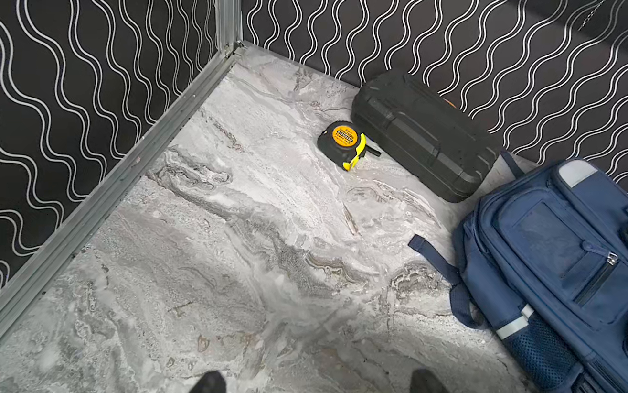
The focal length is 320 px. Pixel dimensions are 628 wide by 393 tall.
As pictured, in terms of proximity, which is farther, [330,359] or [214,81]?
[214,81]

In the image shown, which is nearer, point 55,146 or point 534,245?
point 55,146

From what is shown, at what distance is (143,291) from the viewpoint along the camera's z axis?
366 mm

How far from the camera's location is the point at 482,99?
2.059 feet

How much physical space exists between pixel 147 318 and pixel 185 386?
0.266 feet

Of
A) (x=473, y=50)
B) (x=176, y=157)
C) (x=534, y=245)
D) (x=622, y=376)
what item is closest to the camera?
(x=622, y=376)

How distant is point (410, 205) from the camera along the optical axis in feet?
1.73

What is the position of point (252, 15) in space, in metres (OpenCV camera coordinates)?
(-0.123, -0.343, 0.679)

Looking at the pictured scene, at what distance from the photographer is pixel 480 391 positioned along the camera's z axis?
0.38 metres

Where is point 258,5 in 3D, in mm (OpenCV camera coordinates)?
(-109, -354, 663)

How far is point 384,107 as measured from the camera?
547 mm

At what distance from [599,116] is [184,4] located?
73.9 centimetres

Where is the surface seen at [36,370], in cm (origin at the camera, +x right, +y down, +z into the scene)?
(-26.6, 15.7, 30.6)

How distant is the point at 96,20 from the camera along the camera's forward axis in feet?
1.21

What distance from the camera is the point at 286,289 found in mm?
400

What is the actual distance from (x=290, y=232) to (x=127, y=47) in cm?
30.4

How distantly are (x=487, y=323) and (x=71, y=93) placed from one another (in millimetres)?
563

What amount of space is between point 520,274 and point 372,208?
0.22m

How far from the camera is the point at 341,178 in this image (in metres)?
0.53

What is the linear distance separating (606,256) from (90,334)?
629 millimetres

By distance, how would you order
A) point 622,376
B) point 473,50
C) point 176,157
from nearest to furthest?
point 622,376, point 176,157, point 473,50

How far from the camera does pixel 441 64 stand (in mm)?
618

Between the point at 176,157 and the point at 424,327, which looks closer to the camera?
the point at 424,327
